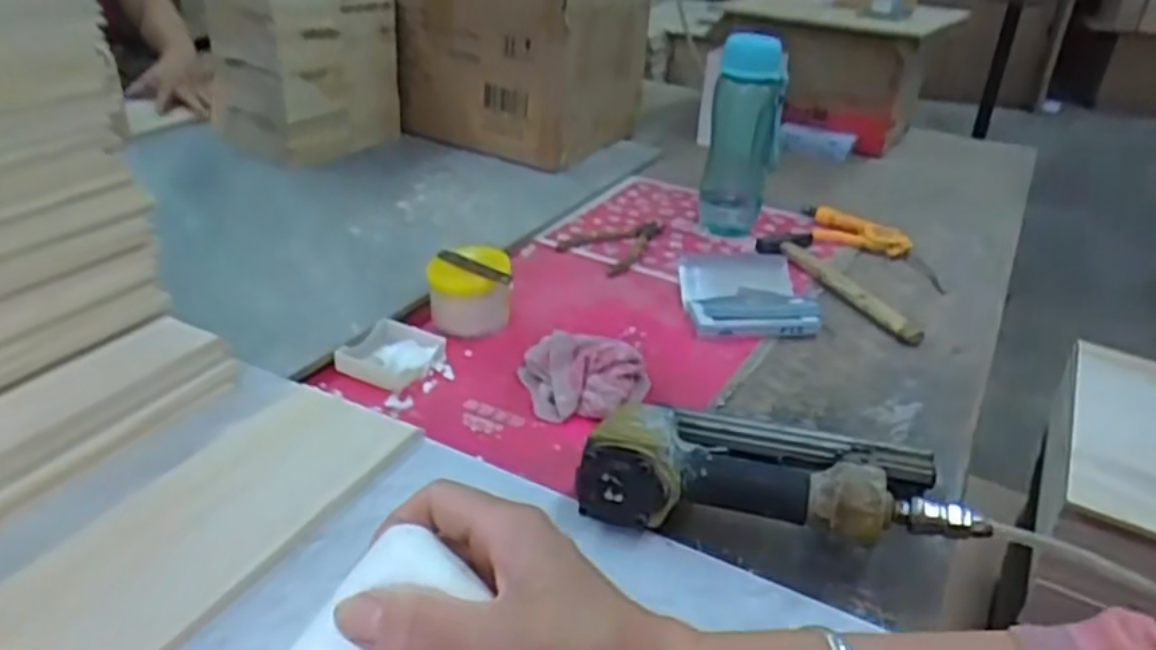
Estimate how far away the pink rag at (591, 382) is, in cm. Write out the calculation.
Edge pixels: (517, 376), (648, 376)
True size ≈ 11.2 cm
Size in the image = 648 − 517 = 131 px
Focal length ≈ 830 px
Depth = focal length × true size ÷ size in the image = 830 × 11.2 ÷ 131 = 71.0 cm
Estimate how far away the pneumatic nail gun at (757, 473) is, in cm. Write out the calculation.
Edge pixels: (577, 496), (991, 523)
True size ≈ 29.4 cm
Size in the image = √((991 − 577)² + (523 − 496)²) = 415 px
Depth = focal length × true size ÷ size in the image = 830 × 29.4 ÷ 415 = 58.8 cm
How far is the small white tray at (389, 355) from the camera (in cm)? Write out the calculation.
Edge pixels: (333, 362), (445, 339)
True size ≈ 10.3 cm
Size in the image = √((445 − 333)² + (362 − 339)²) = 114 px
Depth = focal length × true size ÷ size in the image = 830 × 10.3 ÷ 114 = 75.0 cm
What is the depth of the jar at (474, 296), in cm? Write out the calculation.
Edge pixels: (468, 245), (468, 337)
True size ≈ 9.1 cm
Size in the image = 337 − 245 = 92 px
Depth = focal length × true size ÷ size in the image = 830 × 9.1 ÷ 92 = 82.1 cm
